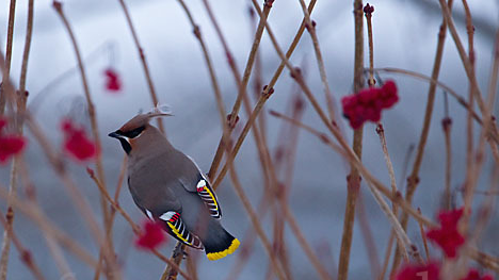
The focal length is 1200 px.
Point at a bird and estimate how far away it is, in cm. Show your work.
Location: (173, 187)
Endpoints: (126, 122), (222, 258)
Span in the image = √((222 − 126)² + (258 − 122)²) = 166 px
Actual span ≈ 17.8 cm
Distance = focal length × actual span / span in the image = 1200 × 17.8 / 166 = 128.7 cm
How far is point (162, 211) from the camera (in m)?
1.276
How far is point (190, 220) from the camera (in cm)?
127.1
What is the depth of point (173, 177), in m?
1.302
